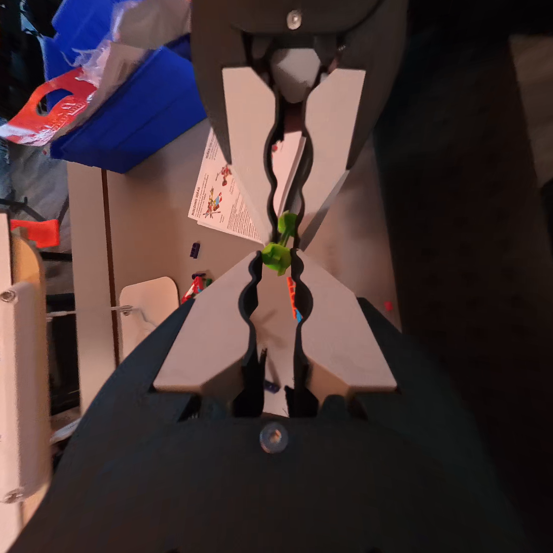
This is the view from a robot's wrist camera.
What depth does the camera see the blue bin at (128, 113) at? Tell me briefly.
30.7 centimetres.
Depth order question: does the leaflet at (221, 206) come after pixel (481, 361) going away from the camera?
yes
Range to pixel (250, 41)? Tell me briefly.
About 10.8 centimetres from the camera.
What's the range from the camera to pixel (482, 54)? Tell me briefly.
Estimated at 17.6 centimetres.
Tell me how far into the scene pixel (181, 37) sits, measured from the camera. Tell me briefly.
Somewhere near 27.4 centimetres.
